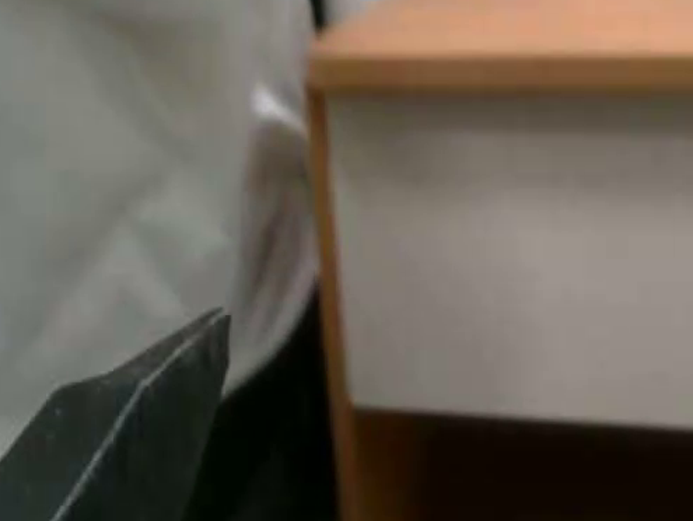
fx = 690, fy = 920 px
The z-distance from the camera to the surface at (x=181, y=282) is 0.25 meters.
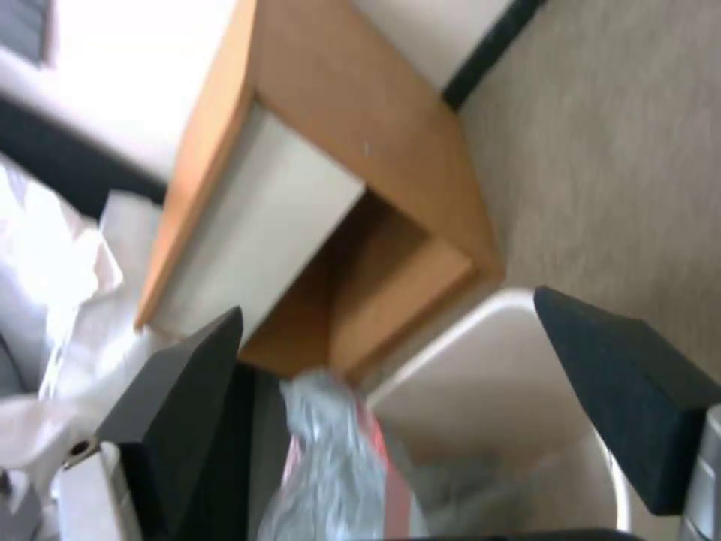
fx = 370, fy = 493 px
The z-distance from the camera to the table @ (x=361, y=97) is 0.49 meters.
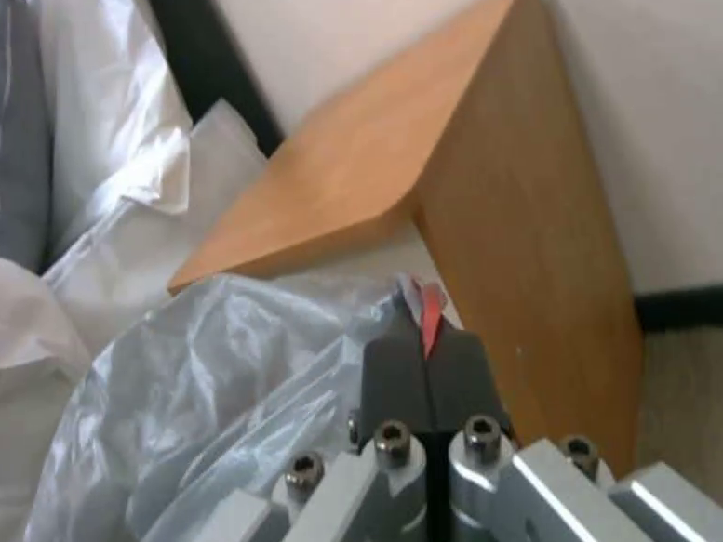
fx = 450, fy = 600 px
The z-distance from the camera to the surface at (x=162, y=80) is 0.68 meters.
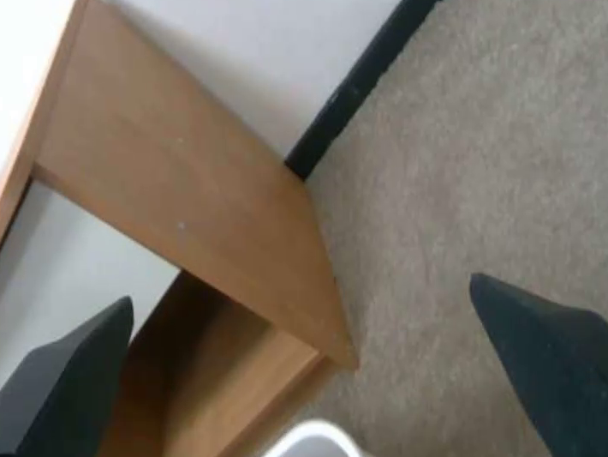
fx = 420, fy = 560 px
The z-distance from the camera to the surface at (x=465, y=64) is 0.63 meters.
